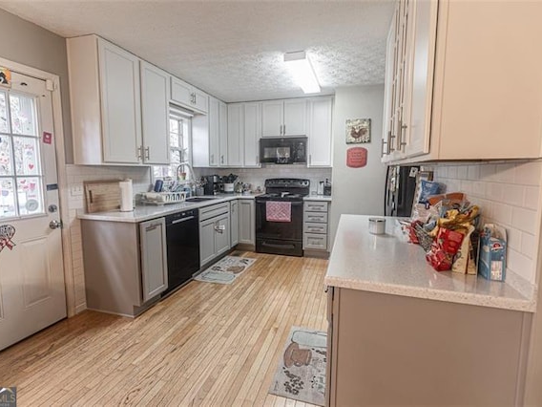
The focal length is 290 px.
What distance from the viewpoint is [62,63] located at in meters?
2.44

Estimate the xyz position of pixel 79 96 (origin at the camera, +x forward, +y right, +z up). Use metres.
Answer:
(2.50, -1.66, 0.93)

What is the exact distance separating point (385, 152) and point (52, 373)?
2.79 m

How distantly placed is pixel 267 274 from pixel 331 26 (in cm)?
271

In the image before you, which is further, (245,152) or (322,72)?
(245,152)

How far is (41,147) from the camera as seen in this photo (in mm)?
2313

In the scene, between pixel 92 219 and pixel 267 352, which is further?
pixel 92 219

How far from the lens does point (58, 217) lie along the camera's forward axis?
97.3 inches

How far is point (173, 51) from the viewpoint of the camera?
2.73m

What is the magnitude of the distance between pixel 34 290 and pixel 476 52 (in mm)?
3113

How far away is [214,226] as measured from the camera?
3.89m

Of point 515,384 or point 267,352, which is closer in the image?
point 515,384

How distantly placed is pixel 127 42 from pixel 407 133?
248 cm

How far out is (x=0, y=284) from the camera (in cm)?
206

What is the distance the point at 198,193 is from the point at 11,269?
2573 millimetres

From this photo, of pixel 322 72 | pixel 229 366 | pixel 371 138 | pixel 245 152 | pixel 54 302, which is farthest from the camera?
pixel 245 152

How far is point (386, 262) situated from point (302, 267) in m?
2.65

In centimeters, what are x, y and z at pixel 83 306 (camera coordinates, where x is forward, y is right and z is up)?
(271, -176, -96)

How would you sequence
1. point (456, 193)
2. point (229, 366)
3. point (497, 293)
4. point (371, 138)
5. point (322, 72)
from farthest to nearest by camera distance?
point (371, 138), point (322, 72), point (229, 366), point (456, 193), point (497, 293)

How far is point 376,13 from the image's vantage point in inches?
82.9

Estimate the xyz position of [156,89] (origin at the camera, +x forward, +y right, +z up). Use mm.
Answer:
(3150, -1236, 1232)

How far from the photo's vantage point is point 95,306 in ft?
8.91

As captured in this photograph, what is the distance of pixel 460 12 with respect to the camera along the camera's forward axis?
3.27ft
